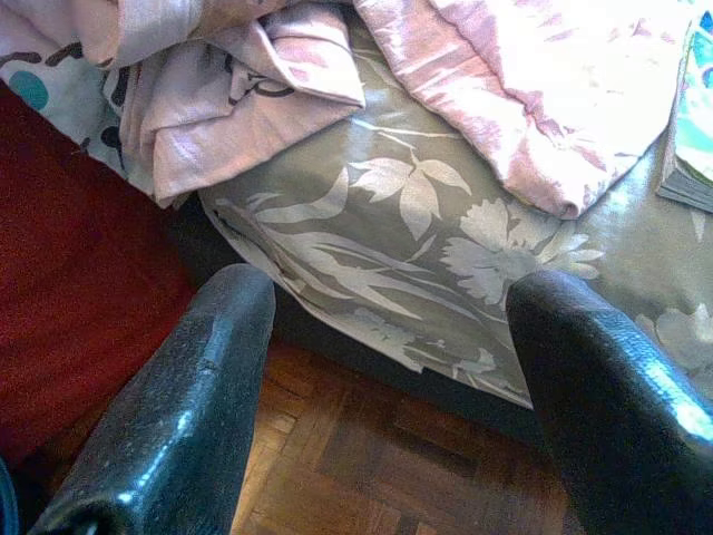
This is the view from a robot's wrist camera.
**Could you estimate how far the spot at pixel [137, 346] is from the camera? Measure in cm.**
61.2 centimeters

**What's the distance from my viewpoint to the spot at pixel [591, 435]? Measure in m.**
0.069 meters

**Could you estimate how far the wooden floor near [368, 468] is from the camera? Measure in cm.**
60.0 centimeters

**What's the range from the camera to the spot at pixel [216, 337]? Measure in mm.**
70 millimeters

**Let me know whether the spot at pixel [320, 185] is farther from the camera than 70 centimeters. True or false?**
false

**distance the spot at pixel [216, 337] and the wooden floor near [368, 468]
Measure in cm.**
59.2 centimeters

